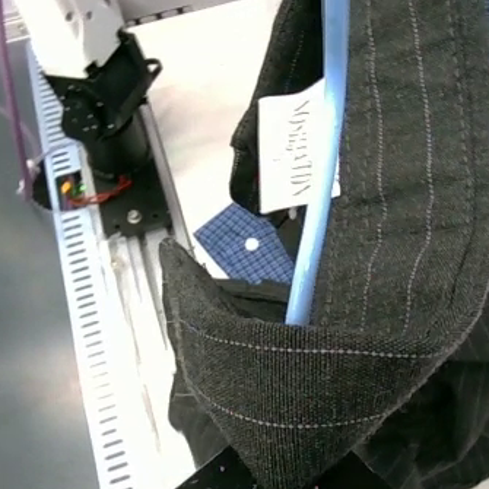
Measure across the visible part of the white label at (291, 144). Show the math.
True size ≈ 3.0 cm
Edges: (291, 95), (291, 208)
Size in pixels = 208 - 95 = 113 px
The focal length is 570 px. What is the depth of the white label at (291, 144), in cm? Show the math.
Distance = focal length × true size / size in pixels = 570 × 3.0 / 113 = 15.1 cm
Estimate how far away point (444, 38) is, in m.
0.129
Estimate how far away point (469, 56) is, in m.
0.125
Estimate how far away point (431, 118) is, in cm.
12.8
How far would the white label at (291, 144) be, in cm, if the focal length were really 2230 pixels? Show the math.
Distance = focal length × true size / size in pixels = 2230 × 3.0 / 113 = 59.2 cm
